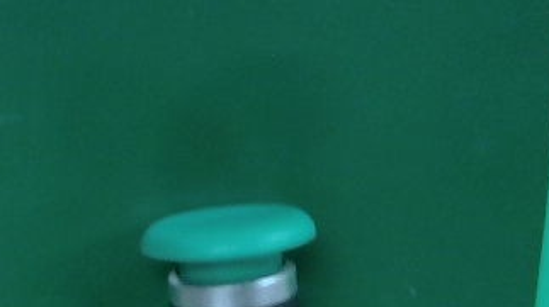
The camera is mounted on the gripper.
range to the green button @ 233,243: 17 centimeters.
